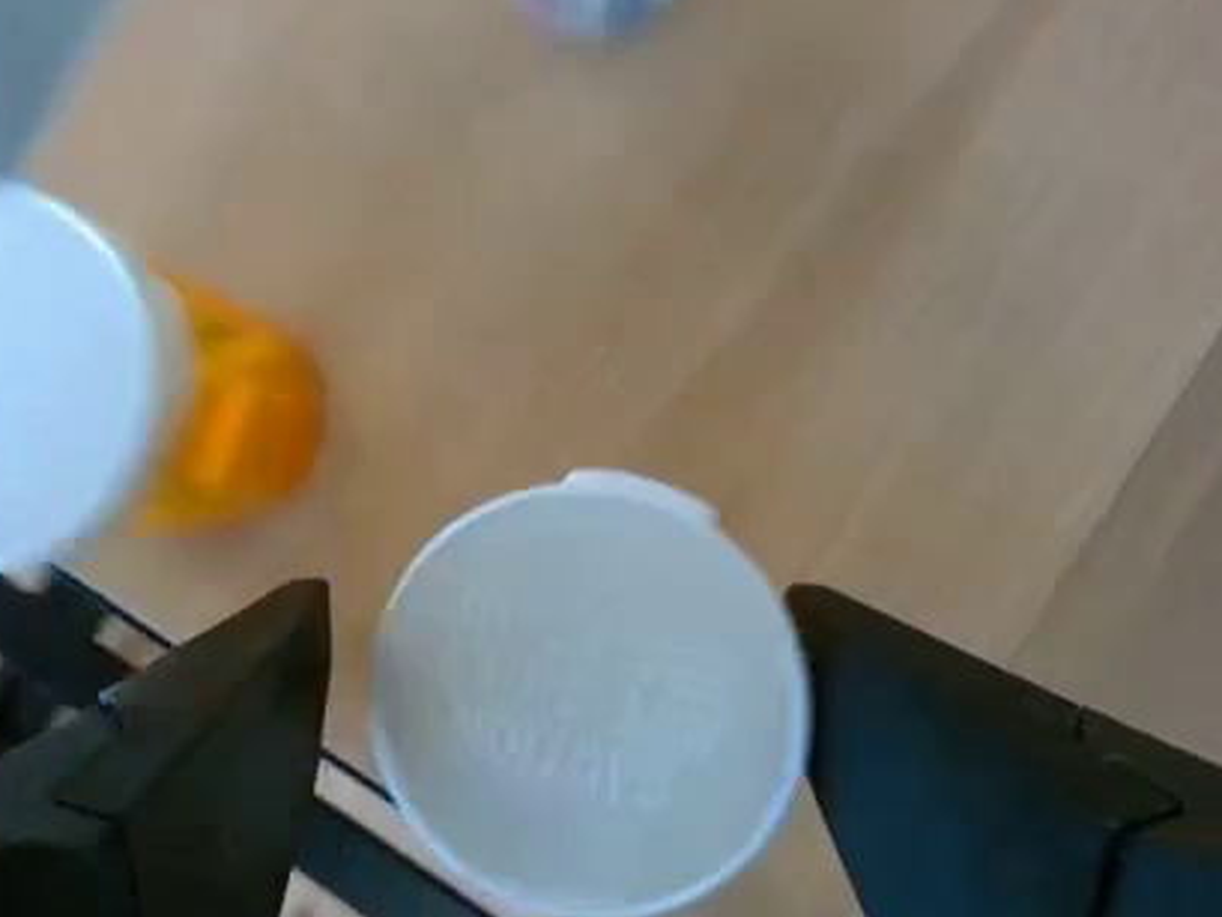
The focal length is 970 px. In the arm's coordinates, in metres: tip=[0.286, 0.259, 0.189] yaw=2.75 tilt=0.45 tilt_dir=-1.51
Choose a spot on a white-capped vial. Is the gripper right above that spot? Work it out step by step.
White-capped vial: at (593, 697)
Spot straight below the gripper: (577, 631)
Gap right in the image ≈ 0.004 m
Gap up in the image ≈ -0.004 m
Image right, in the arm's axes = (cos(yaw), sin(yaw)) = (cos(2.75), sin(2.75)) = (-0.924, 0.382)
Image up, in the arm's axes = (-sin(yaw), cos(yaw)) = (-0.382, -0.924)
Move = gap right × image right + gap up × image up = 0.004 × (-0.924, 0.382) + (-0.004) × (-0.382, -0.924) = (-0.002, 0.005) m
Target = tip + move = (0.286, 0.259) + (-0.002, 0.005) = (0.284, 0.264) m
Length of the move = √((-0.002)² + 0.005²) = 0.005 m
Lined up (within 0.02 m)? 0.005 < 0.02, so yes
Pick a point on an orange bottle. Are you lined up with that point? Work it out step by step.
Orange bottle: at (49, 377)
Spot straight below the gripper: (577, 631)
Gap right in the image ≈ -0.057 m
Gap up in the image ≈ 0.028 m
Image right, in the arm's axes = (cos(yaw), sin(yaw)) = (cos(2.75), sin(2.75)) = (-0.924, 0.382)
Image up, in the arm's axes = (-sin(yaw), cos(yaw)) = (-0.382, -0.924)
Move = gap right × image right + gap up × image up = -0.057 × (-0.924, 0.382) + 0.028 × (-0.382, -0.924) = (0.042, -0.048) m
Target = tip + move = (0.286, 0.259) + (0.042, -0.048) = (0.328, 0.211) m
Length of the move = √(0.042² + (-0.048)²) = 0.064 m
Lined up (within 0.02 m)? 0.064 ≥ 0.02, so no
